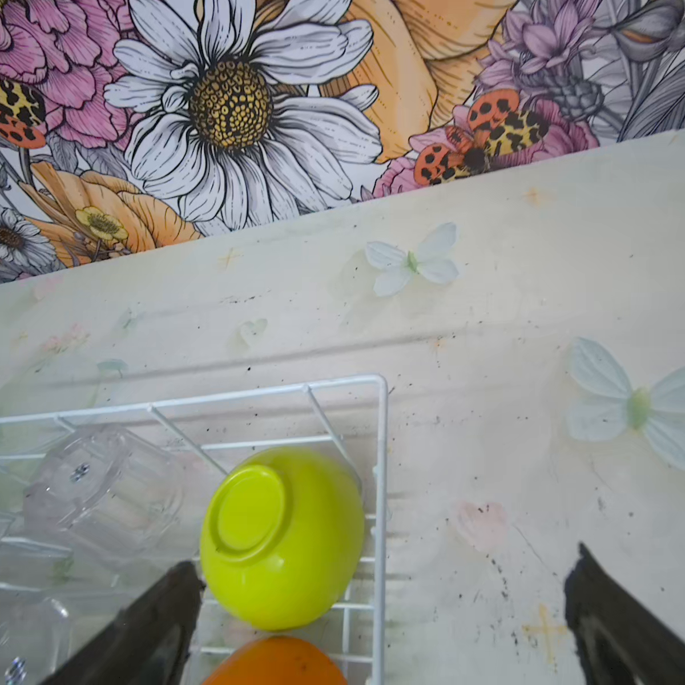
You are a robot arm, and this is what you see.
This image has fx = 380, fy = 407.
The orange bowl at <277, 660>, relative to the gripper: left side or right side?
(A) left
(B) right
A
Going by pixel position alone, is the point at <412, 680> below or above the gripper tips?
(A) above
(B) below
B
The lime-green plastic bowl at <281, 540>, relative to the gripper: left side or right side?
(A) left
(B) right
A
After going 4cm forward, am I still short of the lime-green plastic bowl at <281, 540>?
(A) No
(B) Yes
B
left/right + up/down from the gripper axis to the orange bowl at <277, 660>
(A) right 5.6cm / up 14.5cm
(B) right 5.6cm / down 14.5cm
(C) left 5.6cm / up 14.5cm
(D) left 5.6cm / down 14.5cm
D
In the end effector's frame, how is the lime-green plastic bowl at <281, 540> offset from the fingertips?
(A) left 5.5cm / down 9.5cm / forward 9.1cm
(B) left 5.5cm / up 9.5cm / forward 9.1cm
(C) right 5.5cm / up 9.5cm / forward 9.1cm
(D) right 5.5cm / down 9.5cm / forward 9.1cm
A
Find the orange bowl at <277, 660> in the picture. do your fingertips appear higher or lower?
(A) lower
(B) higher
B
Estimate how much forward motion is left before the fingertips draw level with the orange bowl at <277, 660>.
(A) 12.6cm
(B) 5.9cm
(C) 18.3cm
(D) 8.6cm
B
